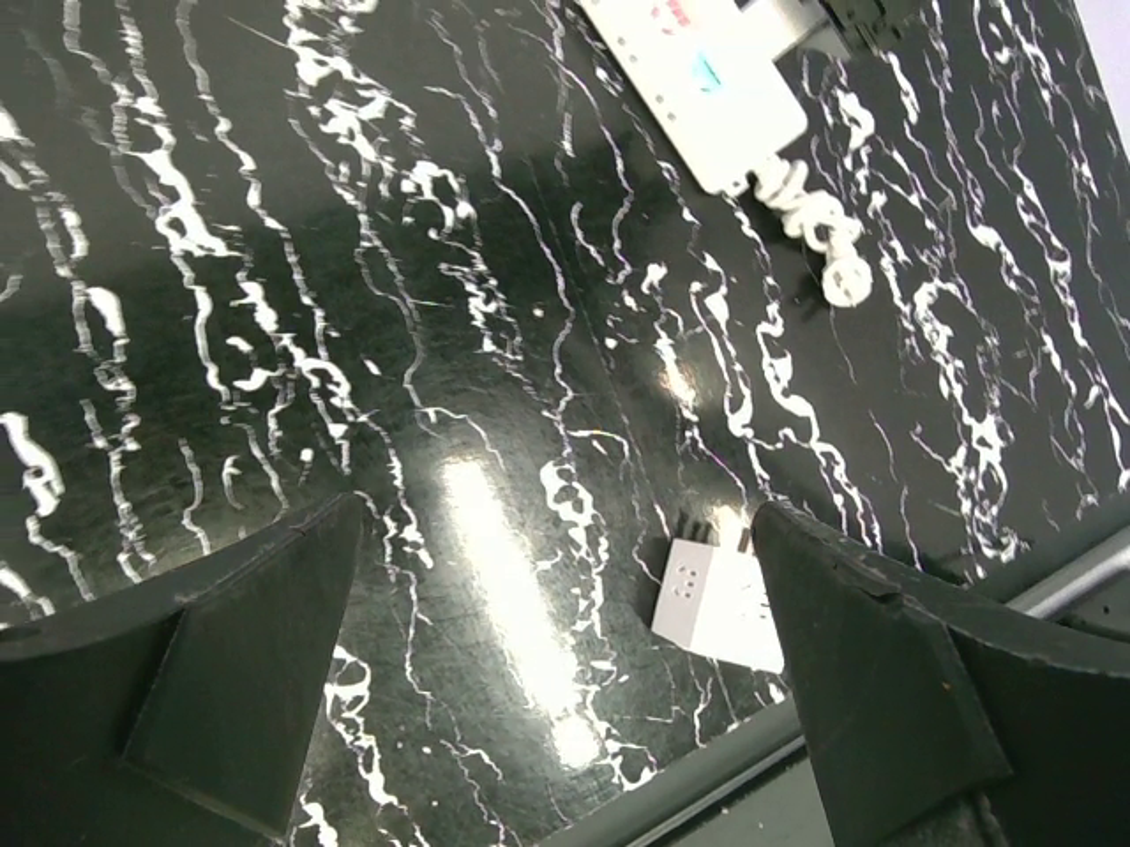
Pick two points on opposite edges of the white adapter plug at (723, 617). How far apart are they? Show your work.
Actual size ≈ 5.8 cm
Endpoints: (714, 658), (739, 553)
Size in pixels = √((739 − 714)² + (658 − 553)²) = 108 px
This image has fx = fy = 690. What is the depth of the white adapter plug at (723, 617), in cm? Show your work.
Depth = focal length × actual size / size in pixels = 690 × 5.8 / 108 = 37.1 cm
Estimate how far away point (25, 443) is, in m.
0.332
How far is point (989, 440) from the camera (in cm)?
51.3
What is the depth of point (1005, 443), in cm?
51.7
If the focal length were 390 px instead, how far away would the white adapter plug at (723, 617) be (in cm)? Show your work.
Depth = focal length × actual size / size in pixels = 390 × 5.8 / 108 = 20.9 cm
